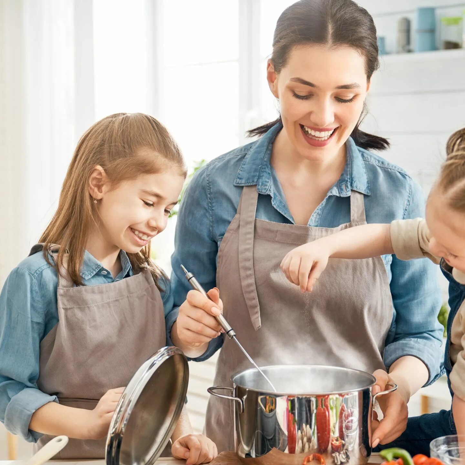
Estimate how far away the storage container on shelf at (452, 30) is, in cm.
324.4
